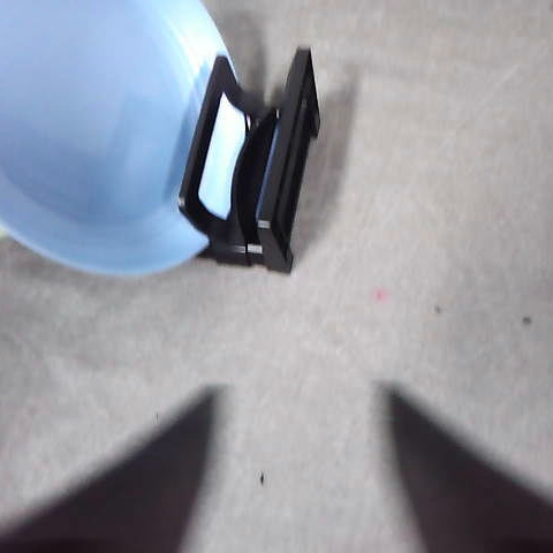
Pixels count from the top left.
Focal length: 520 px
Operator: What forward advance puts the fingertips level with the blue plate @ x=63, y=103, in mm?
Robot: 207
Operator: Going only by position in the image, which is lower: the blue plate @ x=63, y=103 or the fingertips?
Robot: the fingertips
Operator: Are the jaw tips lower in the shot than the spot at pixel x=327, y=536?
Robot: no
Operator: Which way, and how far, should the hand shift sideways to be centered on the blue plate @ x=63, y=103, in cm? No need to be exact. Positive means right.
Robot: -13
